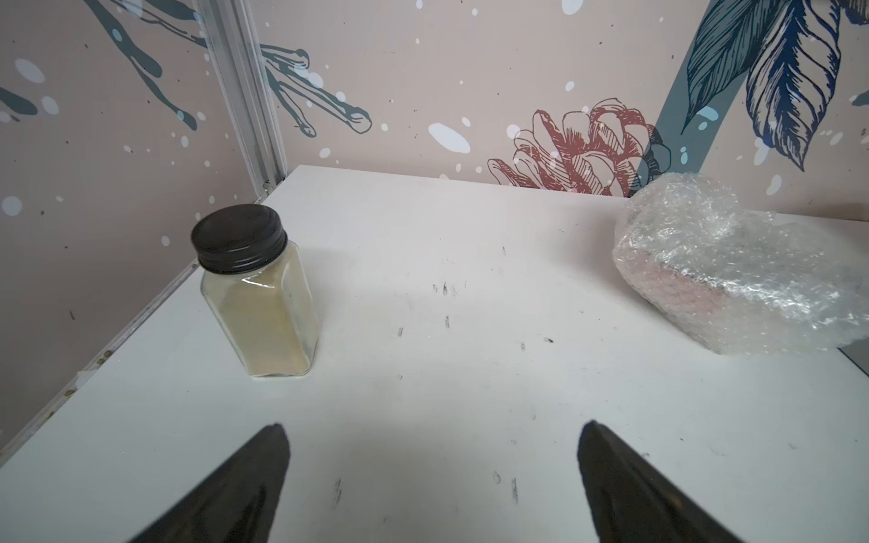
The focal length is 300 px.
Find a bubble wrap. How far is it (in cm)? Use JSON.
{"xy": [761, 287], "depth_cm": 20.2}
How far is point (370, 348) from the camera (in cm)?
23.3
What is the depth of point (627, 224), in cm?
25.8
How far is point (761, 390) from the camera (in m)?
0.225
